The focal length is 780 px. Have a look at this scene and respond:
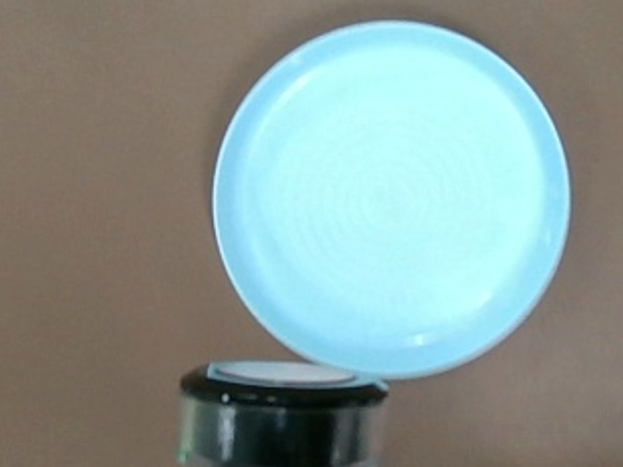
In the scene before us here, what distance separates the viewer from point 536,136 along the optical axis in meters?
0.403

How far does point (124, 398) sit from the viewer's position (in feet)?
1.474

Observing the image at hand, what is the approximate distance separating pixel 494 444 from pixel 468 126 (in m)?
0.185

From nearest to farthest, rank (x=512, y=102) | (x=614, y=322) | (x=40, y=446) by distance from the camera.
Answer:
(x=512, y=102) → (x=614, y=322) → (x=40, y=446)

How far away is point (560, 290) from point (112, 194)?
0.829 ft

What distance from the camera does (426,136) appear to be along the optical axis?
0.412m

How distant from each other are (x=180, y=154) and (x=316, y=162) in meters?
0.073

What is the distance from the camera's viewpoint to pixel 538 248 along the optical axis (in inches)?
16.26

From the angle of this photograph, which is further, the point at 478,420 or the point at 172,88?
the point at 478,420

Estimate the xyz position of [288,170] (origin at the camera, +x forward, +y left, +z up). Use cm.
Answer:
(41.8, 1.2, 3.3)

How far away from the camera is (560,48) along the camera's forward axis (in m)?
0.404

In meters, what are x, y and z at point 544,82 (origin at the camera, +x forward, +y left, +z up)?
(0.408, -0.122, 0.078)

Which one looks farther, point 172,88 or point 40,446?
point 40,446

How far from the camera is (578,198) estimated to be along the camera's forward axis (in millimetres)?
418

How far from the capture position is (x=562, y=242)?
15.91 inches

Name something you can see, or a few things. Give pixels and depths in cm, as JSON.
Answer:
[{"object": "orange switch", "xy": [278, 440], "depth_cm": 12.3}]

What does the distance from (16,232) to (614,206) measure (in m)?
0.328

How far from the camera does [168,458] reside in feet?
1.495
